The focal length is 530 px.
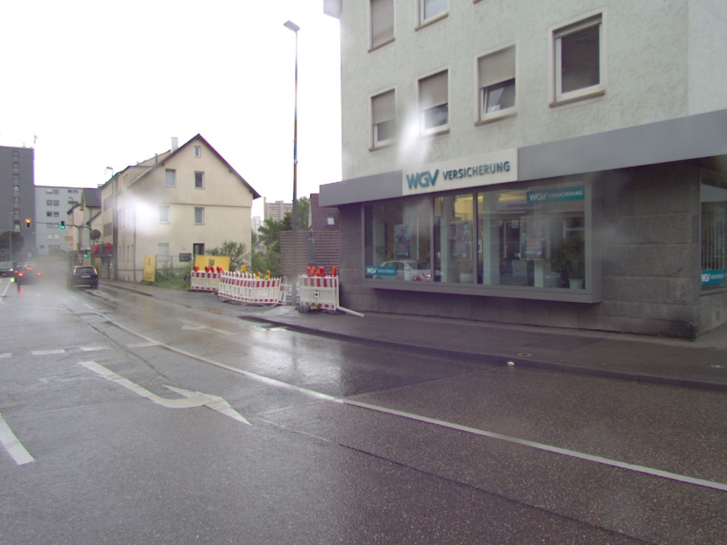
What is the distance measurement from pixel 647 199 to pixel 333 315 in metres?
8.53

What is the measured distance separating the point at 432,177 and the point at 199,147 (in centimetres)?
3476

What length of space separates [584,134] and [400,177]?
14.9 feet

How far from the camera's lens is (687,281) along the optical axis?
29.4ft

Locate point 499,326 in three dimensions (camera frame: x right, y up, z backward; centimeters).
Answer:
(297, -113, -1170)

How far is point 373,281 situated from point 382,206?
2.03 meters

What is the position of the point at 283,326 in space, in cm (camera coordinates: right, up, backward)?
(-209, -135, -1370)

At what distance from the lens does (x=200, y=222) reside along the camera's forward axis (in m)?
43.1

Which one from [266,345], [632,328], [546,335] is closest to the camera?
[632,328]

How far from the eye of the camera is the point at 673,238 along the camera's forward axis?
9.11m

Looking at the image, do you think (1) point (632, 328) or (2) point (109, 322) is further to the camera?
(2) point (109, 322)

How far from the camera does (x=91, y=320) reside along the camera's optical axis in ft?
51.4

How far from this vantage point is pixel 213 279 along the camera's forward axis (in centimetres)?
2730

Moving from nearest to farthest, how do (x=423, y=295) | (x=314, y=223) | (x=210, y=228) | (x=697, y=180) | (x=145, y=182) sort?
(x=697, y=180)
(x=423, y=295)
(x=145, y=182)
(x=210, y=228)
(x=314, y=223)

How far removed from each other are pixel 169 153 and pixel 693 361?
1972 inches

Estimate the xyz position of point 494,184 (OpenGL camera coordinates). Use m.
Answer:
(2.78, 1.83, -11.26)

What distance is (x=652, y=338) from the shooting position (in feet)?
30.6

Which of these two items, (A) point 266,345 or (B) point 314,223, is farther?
(B) point 314,223

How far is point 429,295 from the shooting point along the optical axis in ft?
44.1

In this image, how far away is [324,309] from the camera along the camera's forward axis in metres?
15.7

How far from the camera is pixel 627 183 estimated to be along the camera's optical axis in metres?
9.61

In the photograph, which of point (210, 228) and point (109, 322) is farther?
point (210, 228)

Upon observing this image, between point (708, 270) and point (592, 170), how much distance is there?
8.25 ft
